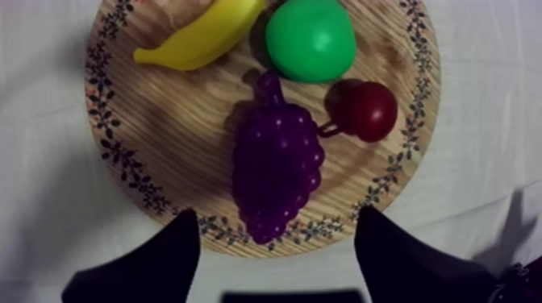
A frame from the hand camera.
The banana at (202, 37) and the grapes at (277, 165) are 10.7 cm apart.
